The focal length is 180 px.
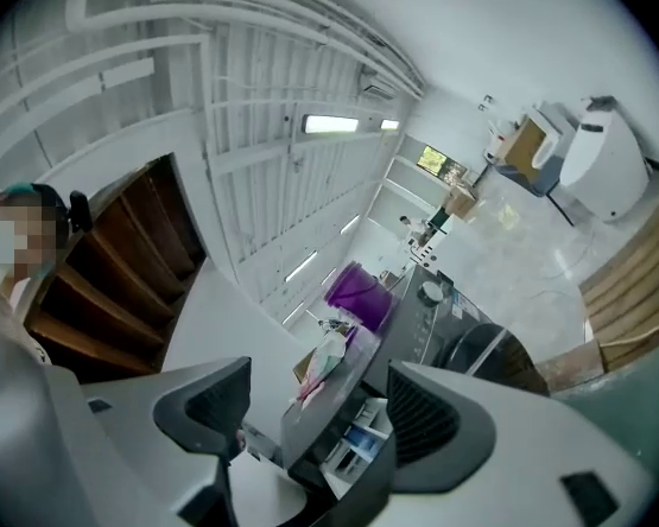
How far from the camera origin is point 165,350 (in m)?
1.139

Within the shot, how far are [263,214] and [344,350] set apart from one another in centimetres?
235.7

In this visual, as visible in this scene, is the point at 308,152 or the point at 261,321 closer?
the point at 261,321

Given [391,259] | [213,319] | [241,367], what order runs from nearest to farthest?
[241,367]
[213,319]
[391,259]

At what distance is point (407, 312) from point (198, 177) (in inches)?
63.01

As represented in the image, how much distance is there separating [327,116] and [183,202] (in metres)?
1.712

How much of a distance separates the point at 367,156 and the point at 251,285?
3868 mm

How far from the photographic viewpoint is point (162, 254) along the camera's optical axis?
1184 mm

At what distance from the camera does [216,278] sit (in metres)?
1.788

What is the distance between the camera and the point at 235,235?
7.241ft

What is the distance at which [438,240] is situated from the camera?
2.548 m

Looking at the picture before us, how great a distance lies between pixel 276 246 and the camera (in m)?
3.120

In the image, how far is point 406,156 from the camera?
456.9 centimetres

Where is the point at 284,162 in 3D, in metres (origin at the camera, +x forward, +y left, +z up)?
(2.151, 0.574, 1.338)

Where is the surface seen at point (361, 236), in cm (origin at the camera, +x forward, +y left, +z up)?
(546.0, -98.3, 82.2)

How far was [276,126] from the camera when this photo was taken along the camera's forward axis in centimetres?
167.3

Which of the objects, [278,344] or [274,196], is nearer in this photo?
[278,344]
